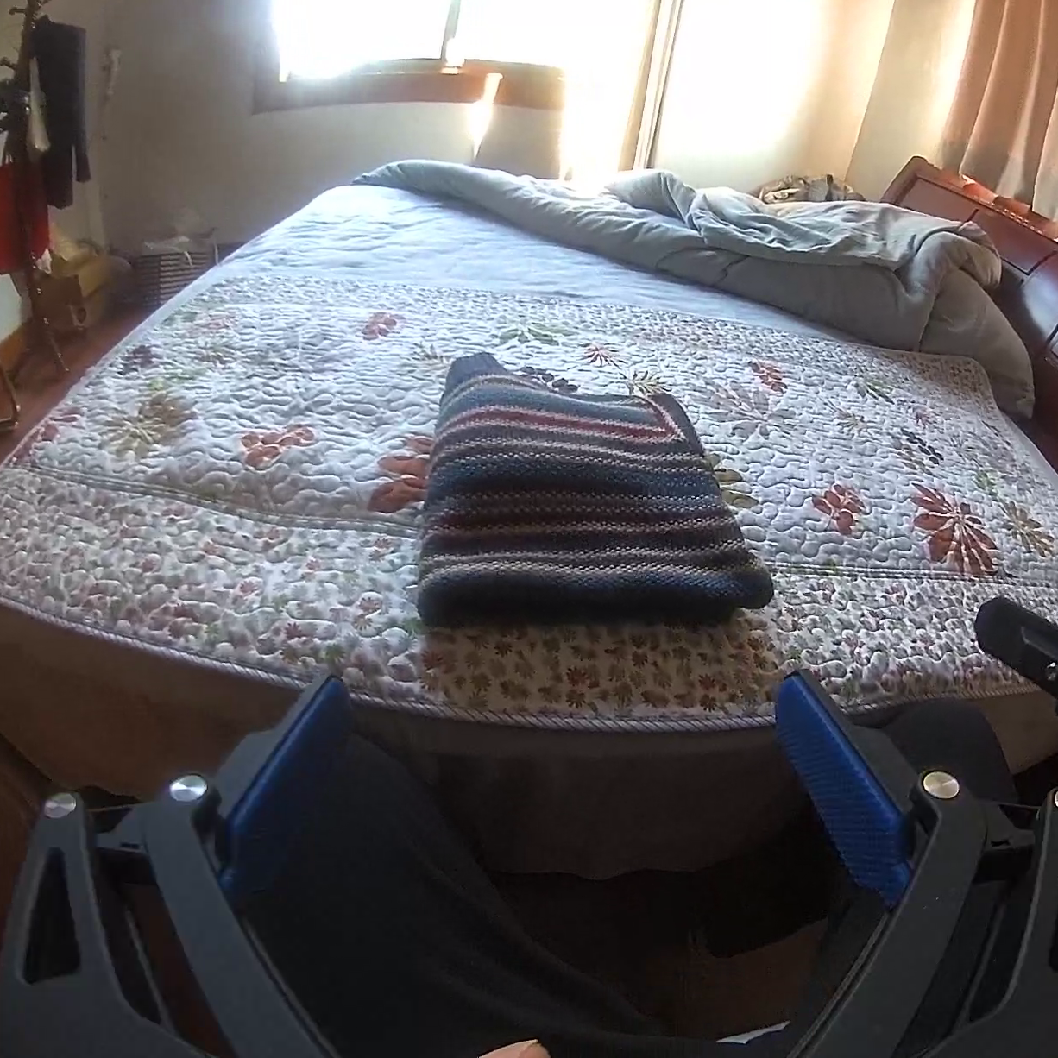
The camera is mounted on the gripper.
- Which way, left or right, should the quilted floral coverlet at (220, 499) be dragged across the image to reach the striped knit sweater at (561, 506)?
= right
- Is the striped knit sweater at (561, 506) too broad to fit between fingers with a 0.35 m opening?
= No
